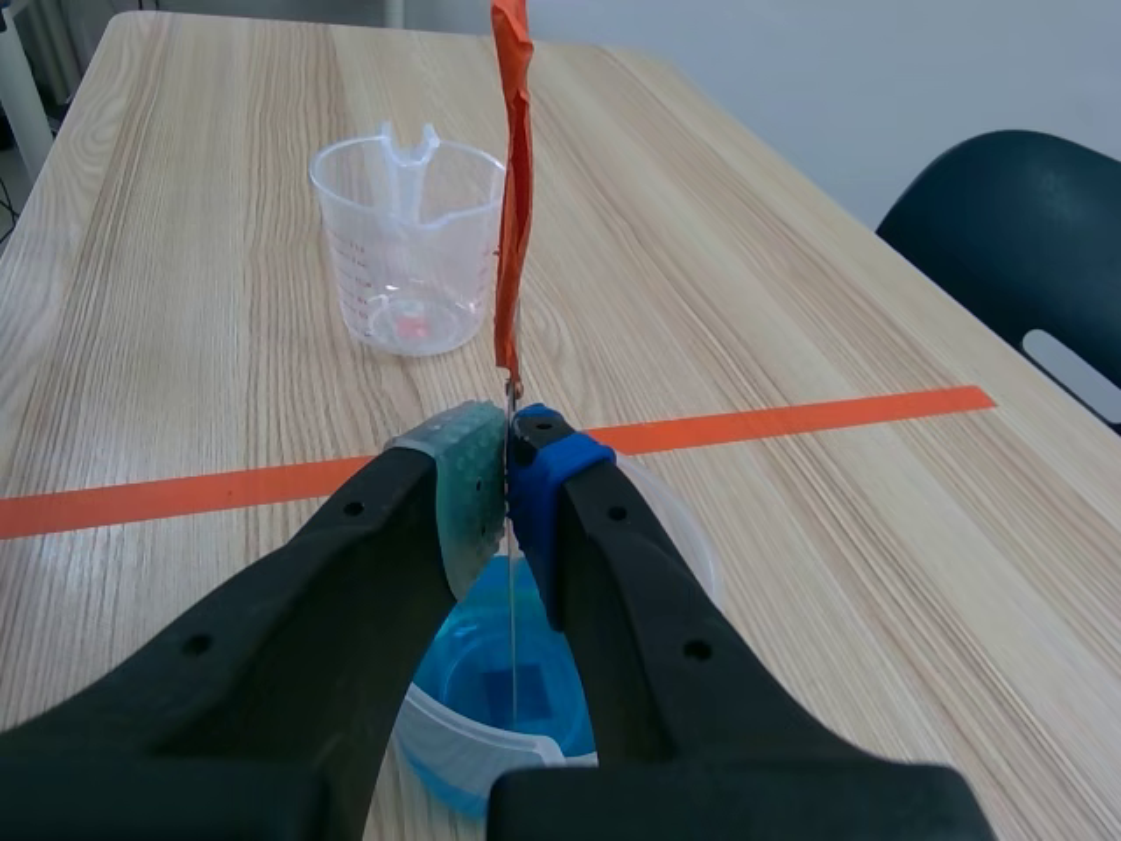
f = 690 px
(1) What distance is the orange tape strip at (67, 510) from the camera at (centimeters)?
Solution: 25.9
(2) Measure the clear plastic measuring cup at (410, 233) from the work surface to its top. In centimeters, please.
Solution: 8.5
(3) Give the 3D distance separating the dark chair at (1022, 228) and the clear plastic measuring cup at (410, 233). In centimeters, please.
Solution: 54.9
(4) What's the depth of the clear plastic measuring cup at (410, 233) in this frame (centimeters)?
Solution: 29.6
